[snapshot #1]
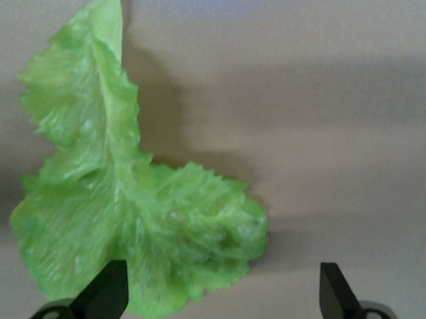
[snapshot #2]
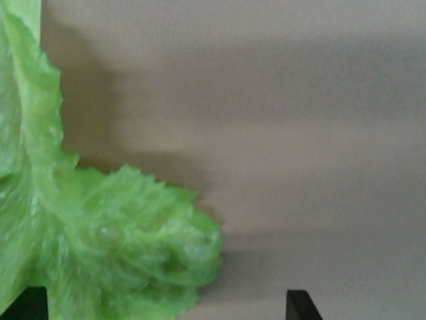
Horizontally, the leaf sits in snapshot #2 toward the left.
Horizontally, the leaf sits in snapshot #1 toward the left.
